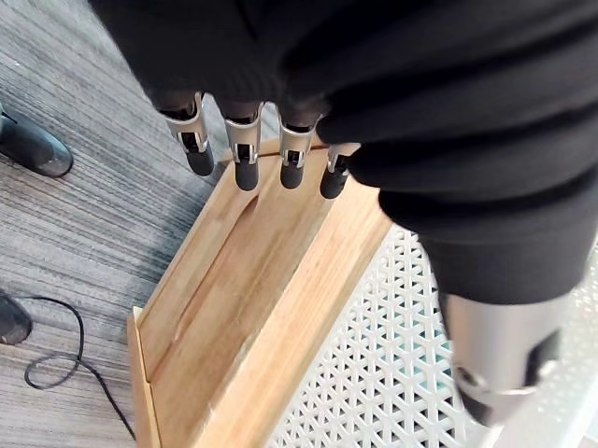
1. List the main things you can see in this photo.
Black robot hand, wooden box or tray, white perforated surface, grey wood-look floor, black cable, dark rounded objects at the left edge
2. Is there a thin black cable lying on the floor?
Yes, a thin black cable lies curled on the floor at the lower left.
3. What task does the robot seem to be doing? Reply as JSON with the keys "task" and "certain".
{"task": "holding its hand over a wooden box or tray, perhaps to reach into it or place something", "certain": false}
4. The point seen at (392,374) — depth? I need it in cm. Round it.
20cm
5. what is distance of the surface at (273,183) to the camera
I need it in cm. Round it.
34cm
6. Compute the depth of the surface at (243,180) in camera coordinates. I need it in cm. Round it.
18cm
